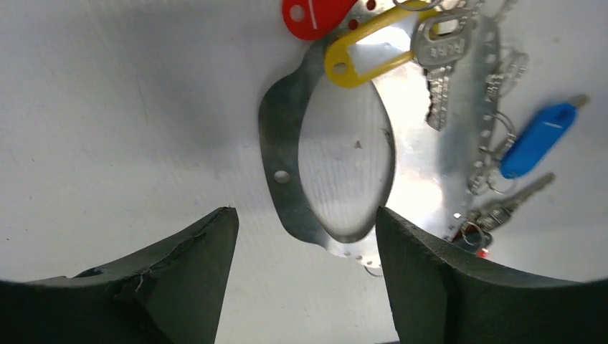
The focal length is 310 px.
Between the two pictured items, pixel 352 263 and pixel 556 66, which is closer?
pixel 556 66

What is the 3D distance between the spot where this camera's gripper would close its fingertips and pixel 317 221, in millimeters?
51

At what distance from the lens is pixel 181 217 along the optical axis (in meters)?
0.188

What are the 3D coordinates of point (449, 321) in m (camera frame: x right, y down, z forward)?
(0.033, 0.034, 0.071)

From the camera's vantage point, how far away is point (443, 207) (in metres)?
0.200

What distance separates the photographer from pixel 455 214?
205 mm

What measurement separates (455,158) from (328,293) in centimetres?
14.1

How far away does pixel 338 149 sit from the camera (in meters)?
0.168

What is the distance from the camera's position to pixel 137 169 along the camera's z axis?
166 mm

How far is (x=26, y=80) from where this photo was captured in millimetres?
135

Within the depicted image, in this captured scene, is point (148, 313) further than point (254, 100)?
No

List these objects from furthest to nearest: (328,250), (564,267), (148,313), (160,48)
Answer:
(564,267) > (328,250) > (160,48) > (148,313)

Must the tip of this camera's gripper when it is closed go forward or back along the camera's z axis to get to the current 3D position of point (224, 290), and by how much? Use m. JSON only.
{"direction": "back", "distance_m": 0.019}

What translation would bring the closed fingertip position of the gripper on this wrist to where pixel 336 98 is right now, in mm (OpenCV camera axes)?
(15, -55, 2)

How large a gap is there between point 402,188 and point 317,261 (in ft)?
0.268

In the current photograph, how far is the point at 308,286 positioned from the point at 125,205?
5.48 inches

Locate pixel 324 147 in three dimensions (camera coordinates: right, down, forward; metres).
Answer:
(0.008, -0.014, 0.167)

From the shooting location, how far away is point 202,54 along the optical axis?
13.5 centimetres

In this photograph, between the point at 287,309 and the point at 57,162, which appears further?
the point at 287,309

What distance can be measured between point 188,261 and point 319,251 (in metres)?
0.134

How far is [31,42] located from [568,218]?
1.057 feet

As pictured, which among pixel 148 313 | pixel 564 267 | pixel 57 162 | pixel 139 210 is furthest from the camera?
pixel 564 267

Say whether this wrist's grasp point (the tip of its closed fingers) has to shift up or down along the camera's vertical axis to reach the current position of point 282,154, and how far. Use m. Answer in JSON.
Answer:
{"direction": "up", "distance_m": 0.029}

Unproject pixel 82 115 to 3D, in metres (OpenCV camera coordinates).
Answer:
(-0.107, -0.028, 0.146)

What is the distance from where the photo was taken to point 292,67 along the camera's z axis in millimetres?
141

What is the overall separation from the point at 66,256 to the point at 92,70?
0.440 feet

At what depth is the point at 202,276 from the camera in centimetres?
10.3
